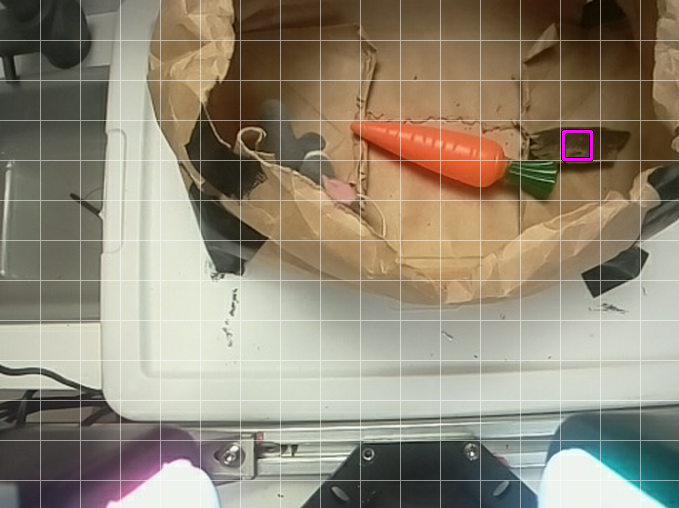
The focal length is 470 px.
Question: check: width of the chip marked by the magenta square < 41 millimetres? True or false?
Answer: True

